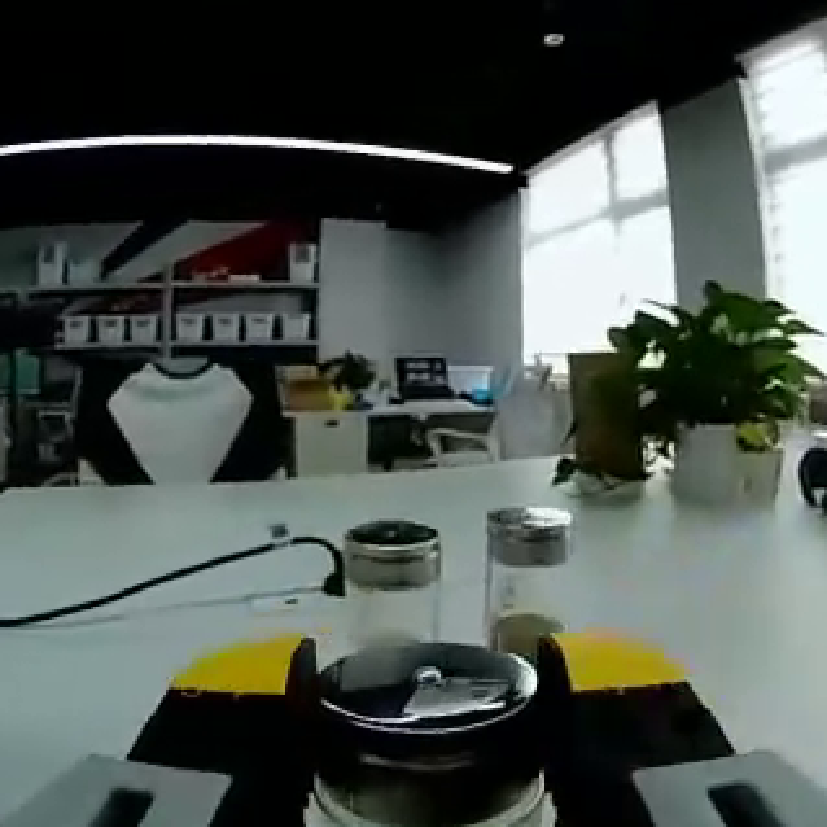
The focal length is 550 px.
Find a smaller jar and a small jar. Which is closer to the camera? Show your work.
Smaller jar: at (395, 558), depth: about 27.6 cm
Small jar: at (527, 535), depth: about 30.9 cm
Compare the depths: 27.6 < 30.9
Answer: smaller jar
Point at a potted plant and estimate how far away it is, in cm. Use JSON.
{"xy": [722, 377], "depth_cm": 77.8}
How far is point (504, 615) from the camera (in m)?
0.316
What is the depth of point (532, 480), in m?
1.039
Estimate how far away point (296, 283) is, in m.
4.967
